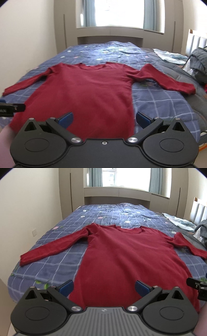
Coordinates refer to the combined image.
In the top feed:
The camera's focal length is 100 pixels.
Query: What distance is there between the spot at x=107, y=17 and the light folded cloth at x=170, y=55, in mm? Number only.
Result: 1847
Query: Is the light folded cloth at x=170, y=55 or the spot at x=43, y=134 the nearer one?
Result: spot at x=43, y=134
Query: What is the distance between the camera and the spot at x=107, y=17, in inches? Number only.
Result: 76.7
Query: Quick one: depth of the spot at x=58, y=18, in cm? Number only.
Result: 149.2
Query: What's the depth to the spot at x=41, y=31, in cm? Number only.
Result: 127.1
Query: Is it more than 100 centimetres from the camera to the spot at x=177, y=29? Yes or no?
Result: Yes.
